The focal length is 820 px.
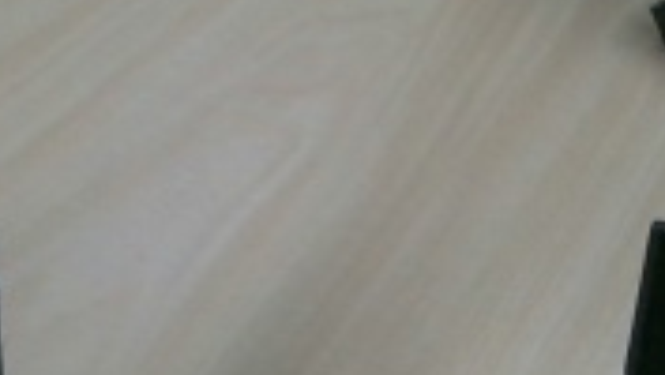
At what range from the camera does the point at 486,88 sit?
0.279 m

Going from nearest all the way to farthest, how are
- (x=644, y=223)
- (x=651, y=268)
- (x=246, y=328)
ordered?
(x=651, y=268), (x=246, y=328), (x=644, y=223)

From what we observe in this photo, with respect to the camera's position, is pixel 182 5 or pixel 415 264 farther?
pixel 182 5

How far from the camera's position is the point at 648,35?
0.309 metres

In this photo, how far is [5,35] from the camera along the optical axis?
249 millimetres

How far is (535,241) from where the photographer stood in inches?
9.84

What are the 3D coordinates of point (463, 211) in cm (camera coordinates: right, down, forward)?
(3.9, 0.7, 25.0)

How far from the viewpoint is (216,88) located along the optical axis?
25.6cm

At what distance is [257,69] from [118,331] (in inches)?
3.92

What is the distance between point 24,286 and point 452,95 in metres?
0.148

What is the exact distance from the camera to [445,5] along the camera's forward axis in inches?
11.70

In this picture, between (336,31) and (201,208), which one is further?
(336,31)

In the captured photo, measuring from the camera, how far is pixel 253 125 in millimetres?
251

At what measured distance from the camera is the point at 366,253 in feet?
0.772

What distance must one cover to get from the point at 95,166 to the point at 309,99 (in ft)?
0.234

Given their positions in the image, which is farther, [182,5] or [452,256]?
[182,5]

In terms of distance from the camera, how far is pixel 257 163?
24.4 centimetres

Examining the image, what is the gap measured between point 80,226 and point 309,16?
0.111 meters

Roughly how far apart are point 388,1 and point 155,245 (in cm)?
12.7

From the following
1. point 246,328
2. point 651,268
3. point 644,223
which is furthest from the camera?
point 644,223

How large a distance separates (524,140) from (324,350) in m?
0.101

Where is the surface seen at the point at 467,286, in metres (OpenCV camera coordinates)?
(0.038, 0.028, 0.237)

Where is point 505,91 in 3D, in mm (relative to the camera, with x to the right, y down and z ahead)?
(57, -32, 280)
